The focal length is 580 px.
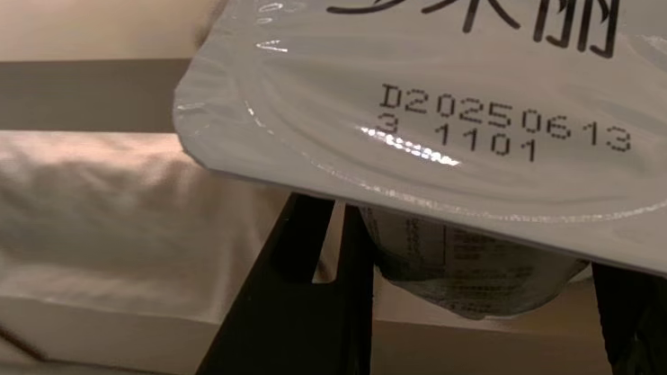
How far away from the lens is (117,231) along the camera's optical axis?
986 mm

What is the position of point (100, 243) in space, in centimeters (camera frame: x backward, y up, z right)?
(-101.7, -8.5, -36.4)

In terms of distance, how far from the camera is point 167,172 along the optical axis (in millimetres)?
895

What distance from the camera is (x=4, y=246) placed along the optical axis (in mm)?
1108

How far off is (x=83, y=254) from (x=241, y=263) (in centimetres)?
31.9

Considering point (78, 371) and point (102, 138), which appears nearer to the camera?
point (102, 138)

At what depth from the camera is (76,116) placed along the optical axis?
0.607 metres

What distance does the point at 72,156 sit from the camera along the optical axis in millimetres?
983

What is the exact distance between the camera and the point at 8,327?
1301 millimetres

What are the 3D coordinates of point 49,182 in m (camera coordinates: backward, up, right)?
(-0.996, 0.012, -0.434)

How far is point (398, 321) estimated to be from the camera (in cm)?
85.8

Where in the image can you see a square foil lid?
[492, 37]

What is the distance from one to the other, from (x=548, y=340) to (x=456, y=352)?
15.3cm

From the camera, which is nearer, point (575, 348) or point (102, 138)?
point (575, 348)

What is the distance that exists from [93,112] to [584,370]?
721 mm

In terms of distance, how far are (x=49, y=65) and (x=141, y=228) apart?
0.449 metres

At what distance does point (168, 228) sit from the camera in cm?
94.0

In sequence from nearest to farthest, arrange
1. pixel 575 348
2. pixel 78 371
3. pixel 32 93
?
1. pixel 32 93
2. pixel 575 348
3. pixel 78 371
